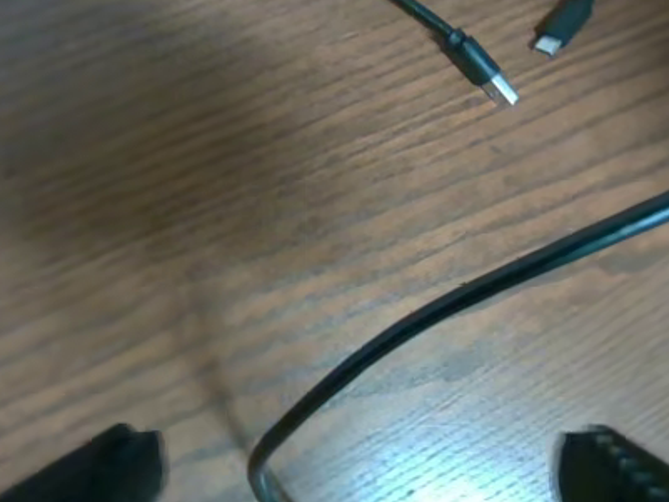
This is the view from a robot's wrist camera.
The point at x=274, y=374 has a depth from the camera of 20cm.
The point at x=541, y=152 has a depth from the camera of 22cm.
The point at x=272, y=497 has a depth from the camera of 19cm.
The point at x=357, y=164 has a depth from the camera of 21cm.
